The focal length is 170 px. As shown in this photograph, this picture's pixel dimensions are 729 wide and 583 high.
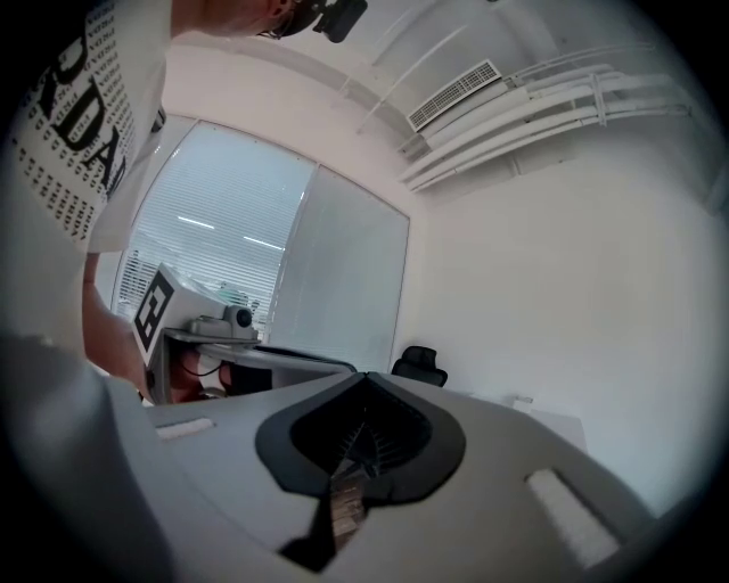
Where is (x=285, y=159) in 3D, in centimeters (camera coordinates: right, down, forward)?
(-61.6, -99.2, 106.9)

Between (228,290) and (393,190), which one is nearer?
(228,290)

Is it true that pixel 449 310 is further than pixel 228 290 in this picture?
Yes

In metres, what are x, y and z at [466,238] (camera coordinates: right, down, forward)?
(0.975, -0.488, 1.492)

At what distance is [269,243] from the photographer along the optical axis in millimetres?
1030

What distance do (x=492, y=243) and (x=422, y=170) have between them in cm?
103.5

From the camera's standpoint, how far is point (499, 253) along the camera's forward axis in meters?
1.203

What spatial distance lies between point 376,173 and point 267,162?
101.4 cm

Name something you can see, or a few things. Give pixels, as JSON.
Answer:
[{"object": "tissue box", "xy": [522, 402]}]

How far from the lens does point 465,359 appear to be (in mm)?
1271

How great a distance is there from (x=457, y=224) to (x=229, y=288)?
2027 mm

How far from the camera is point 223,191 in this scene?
2.795 ft

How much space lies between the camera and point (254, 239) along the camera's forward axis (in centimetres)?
97.7

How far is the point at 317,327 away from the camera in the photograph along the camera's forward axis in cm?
119.2

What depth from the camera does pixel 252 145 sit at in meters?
0.923

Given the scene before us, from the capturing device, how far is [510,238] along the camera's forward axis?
112.9cm

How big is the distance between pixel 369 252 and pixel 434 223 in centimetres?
98.0

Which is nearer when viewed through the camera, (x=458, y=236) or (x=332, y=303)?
(x=332, y=303)
